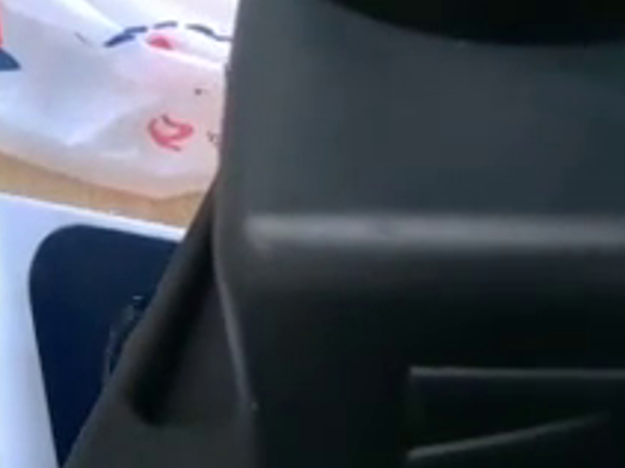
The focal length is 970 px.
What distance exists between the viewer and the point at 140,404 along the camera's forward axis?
0.276ft

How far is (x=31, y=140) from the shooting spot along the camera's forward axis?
202mm

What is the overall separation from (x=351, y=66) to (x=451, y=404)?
0.071ft

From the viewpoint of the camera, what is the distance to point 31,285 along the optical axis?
118 mm

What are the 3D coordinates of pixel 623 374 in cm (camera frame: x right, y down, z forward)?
(1.8, 0.8, 5.5)

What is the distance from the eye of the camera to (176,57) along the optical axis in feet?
0.687

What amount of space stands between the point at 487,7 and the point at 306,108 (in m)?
0.013

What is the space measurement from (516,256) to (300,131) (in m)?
0.015

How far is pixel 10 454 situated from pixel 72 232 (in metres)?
0.032

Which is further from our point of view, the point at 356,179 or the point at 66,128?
the point at 66,128

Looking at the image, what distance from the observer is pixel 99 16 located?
0.197 meters

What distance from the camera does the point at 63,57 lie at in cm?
19.7

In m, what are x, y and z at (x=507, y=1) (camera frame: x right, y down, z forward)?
(0.012, -0.014, 0.059)

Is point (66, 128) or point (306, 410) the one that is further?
point (66, 128)

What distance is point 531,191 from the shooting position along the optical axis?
5.4cm

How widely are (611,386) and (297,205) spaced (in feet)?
0.070

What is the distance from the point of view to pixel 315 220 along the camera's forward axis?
0.173 ft

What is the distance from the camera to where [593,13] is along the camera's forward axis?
60 millimetres

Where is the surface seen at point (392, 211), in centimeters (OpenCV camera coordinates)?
(0.4, -0.1, 5.3)
